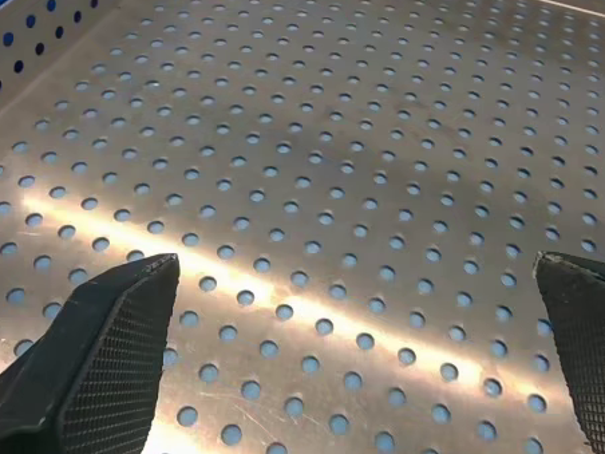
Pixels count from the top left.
**Is the camera closer to point (157, 131) than to point (423, 379)?**
No.

**For this photo, is point (106, 225) or point (285, 102) closer to the camera?**
point (106, 225)

**What's the distance to point (293, 182) from the camera position (centimetres)? Digits only.**
24.8

